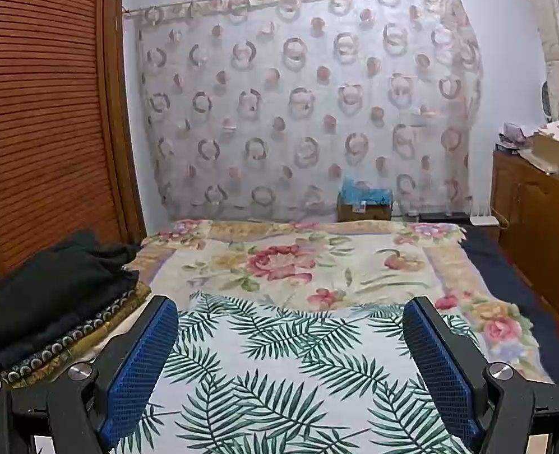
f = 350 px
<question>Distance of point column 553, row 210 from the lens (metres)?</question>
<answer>1.356 metres.</answer>
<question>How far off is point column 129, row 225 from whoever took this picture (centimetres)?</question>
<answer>I'd say 150.8 centimetres.</answer>
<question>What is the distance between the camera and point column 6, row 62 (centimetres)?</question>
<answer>Depth: 73.3 centimetres.</answer>
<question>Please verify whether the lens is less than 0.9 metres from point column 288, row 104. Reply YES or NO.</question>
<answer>NO</answer>
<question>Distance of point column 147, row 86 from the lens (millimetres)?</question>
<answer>About 2190 millimetres from the camera.</answer>
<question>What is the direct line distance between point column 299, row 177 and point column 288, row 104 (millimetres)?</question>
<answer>That's roughly 468 millimetres.</answer>
